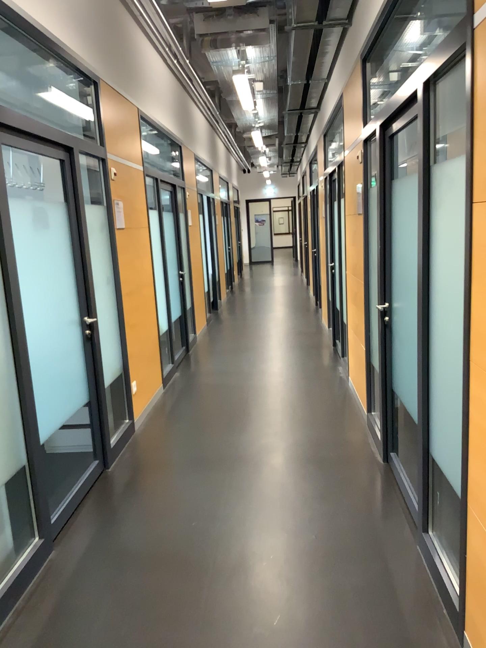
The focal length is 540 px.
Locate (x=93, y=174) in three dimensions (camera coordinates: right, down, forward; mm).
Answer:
(-1032, -990, 3773)

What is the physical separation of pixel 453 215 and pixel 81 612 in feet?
7.10

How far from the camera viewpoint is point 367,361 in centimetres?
409

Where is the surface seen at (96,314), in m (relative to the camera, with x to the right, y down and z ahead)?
(-0.98, -0.02, 3.63)

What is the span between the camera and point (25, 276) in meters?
3.53

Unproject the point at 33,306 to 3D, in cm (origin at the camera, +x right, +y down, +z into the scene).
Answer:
(-150, -8, 388)

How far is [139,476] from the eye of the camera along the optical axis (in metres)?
3.45

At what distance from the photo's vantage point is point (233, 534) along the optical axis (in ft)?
8.99

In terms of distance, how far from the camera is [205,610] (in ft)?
7.33

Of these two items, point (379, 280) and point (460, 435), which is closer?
point (460, 435)

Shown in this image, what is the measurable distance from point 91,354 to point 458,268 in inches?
94.1

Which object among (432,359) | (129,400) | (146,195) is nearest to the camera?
(432,359)

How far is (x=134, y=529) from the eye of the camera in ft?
9.32

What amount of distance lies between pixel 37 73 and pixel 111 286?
1.78 metres

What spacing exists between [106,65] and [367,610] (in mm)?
3902

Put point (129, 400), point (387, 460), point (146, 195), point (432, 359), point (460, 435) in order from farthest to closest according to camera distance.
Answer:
point (146, 195) > point (129, 400) > point (387, 460) > point (432, 359) > point (460, 435)

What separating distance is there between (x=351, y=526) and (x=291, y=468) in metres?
0.73

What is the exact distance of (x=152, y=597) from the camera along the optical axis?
7.62 ft

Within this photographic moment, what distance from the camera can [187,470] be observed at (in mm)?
3484

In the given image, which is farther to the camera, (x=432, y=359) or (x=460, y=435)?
(x=432, y=359)

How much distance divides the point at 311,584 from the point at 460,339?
48.7 inches

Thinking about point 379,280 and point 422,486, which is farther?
point 379,280

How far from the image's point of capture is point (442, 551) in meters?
2.08
